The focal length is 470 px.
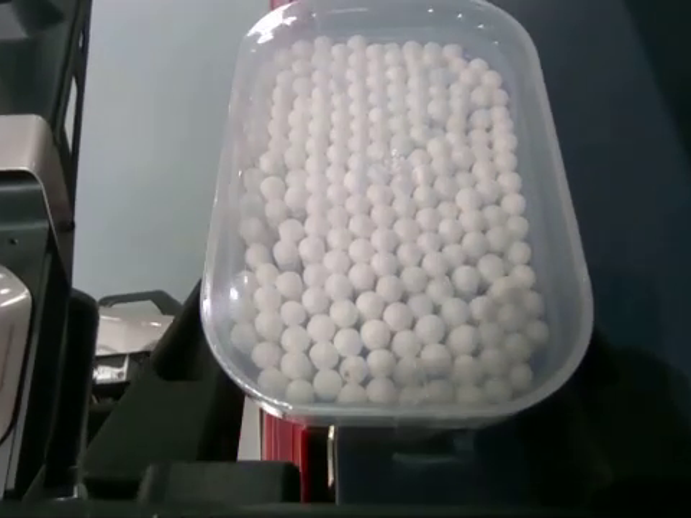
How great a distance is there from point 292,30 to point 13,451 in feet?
1.02

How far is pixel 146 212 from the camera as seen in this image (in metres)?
1.14

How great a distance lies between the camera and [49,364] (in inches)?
12.72

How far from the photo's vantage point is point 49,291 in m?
0.32

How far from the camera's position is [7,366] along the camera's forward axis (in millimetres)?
287

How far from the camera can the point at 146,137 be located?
1.13 m

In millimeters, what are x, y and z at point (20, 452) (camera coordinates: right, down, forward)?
(-199, 119, 286)

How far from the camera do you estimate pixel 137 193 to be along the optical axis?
112.9cm

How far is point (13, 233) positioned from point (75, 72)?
15.0 cm

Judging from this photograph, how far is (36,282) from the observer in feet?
1.04

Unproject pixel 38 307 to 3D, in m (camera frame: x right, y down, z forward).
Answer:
(-0.205, 0.032, 0.313)

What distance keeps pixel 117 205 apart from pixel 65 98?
0.83m

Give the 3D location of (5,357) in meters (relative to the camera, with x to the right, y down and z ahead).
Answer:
(-0.210, 0.061, 0.288)

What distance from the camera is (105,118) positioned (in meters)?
1.12

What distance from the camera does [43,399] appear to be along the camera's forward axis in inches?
12.38
